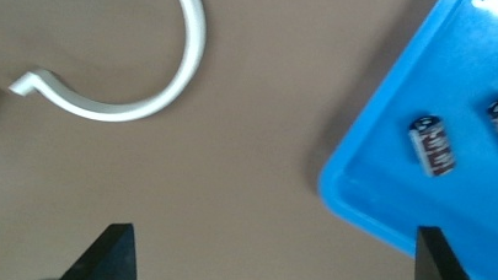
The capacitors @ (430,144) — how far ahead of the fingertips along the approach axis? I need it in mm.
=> 243 mm.
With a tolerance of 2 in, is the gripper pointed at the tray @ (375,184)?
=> No.
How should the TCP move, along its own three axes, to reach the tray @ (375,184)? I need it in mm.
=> Right by 76 mm / down by 70 mm / forward by 282 mm.
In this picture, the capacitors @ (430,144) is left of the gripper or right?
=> Right.
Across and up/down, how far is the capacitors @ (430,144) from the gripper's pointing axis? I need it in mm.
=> Right by 118 mm / down by 22 mm.
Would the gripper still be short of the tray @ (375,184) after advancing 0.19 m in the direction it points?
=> Yes.
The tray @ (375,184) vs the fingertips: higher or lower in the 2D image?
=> Higher.
